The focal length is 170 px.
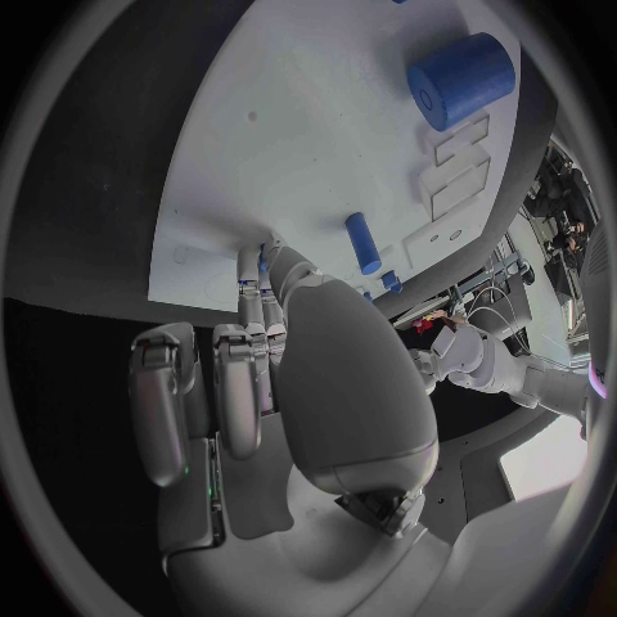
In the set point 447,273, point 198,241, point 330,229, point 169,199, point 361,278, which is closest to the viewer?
point 169,199

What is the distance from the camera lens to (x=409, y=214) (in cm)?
15.1

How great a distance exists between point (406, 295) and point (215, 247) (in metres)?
0.49

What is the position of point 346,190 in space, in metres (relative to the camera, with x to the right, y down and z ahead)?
(0.029, -0.065, 0.107)

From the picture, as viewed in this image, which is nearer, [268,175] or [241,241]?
[268,175]

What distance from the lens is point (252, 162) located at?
7.4 cm

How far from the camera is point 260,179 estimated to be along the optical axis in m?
0.08

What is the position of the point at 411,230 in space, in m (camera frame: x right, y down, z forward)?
(0.130, -0.074, 0.177)

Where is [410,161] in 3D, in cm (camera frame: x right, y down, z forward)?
(8.1, -9.0, 9.9)

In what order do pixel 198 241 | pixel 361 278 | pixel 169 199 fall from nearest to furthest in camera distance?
pixel 169 199 < pixel 198 241 < pixel 361 278

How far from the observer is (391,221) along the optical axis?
0.508 ft

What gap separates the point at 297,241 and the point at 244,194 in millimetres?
57

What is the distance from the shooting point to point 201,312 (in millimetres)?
209

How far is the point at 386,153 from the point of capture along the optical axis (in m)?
0.09

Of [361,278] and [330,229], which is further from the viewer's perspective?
[361,278]

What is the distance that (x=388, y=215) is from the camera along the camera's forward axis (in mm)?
145

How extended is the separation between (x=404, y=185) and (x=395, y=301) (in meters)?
0.40

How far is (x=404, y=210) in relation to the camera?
0.14 m

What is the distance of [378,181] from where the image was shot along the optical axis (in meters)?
0.11

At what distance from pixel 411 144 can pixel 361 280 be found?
17.9 cm

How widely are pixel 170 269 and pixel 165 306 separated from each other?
6.9 cm

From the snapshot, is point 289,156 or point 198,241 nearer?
point 289,156

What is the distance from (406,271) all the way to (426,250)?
6.5cm
